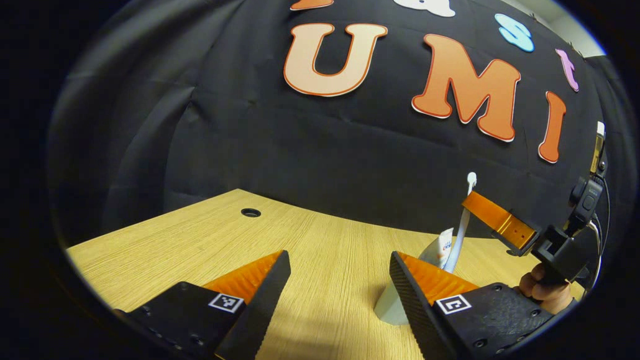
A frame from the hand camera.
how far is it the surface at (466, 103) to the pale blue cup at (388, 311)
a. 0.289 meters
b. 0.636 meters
b.
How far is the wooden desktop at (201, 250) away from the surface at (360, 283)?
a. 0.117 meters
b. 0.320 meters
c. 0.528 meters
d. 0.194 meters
b.
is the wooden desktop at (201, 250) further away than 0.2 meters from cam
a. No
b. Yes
b.
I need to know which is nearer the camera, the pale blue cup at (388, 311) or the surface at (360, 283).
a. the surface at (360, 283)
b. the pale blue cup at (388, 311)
b.
